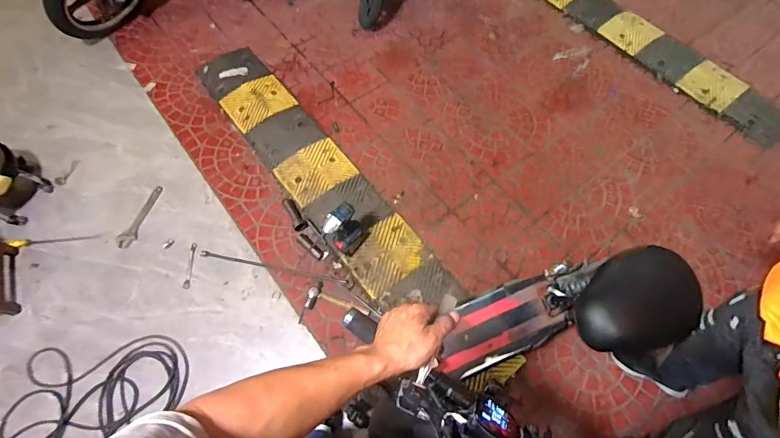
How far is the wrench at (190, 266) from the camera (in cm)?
165.8
